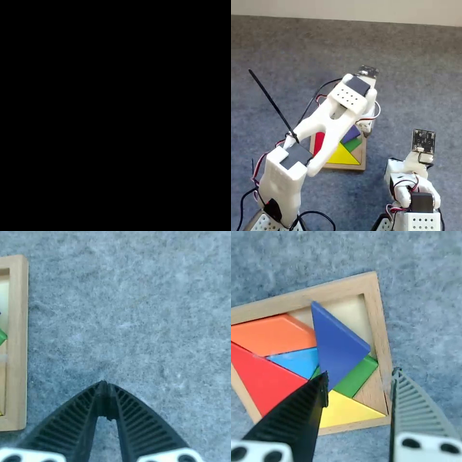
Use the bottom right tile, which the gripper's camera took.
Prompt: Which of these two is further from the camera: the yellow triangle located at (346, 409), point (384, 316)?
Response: yellow triangle located at (346, 409)

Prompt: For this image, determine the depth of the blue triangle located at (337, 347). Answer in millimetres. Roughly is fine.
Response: 140

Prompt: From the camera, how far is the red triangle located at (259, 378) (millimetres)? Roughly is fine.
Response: 158

